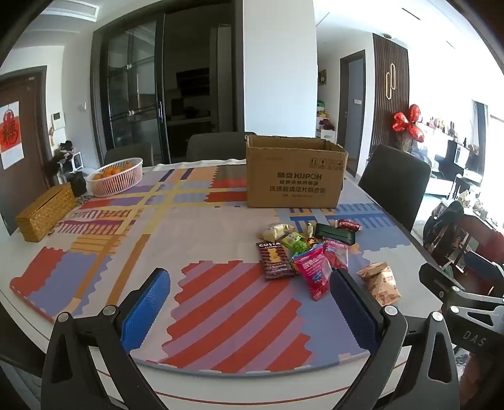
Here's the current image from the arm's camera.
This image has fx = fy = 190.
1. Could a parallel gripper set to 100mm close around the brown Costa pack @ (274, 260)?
yes
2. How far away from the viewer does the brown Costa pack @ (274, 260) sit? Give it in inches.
approximately 12.0in
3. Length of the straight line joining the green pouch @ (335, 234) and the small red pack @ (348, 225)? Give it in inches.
approximately 1.9in
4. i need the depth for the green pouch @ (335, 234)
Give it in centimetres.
approximately 36.0cm
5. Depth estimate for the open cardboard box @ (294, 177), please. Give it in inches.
approximately 16.5in
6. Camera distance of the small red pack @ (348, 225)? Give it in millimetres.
approximately 376mm
